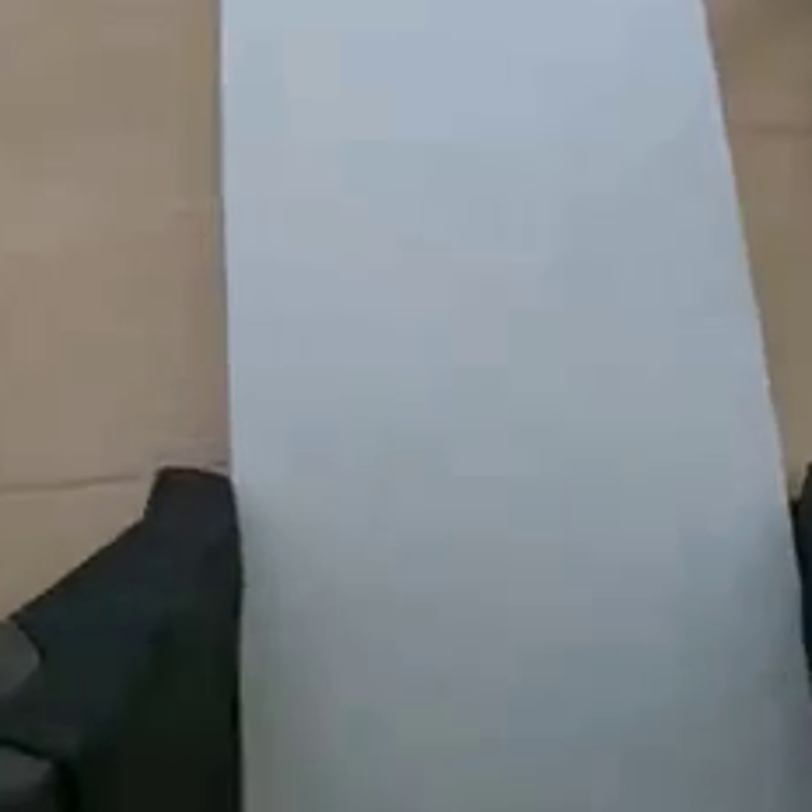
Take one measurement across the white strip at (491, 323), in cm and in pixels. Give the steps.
True size ≈ 4.7 cm
Edges: (229, 334), (757, 313)
Size in the image = √((757 - 229)² + (334 - 313)²) = 528 px
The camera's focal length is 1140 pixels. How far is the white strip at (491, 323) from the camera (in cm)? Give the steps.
Distance from the camera = focal length · true size / size in the image = 1140 · 4.7 / 528 = 10.1 cm
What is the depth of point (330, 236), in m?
0.104
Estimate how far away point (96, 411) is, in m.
0.102
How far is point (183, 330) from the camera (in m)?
0.103
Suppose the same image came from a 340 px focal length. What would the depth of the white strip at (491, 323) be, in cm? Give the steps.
Distance from the camera = focal length · true size / size in the image = 340 · 4.7 / 528 = 3.0 cm
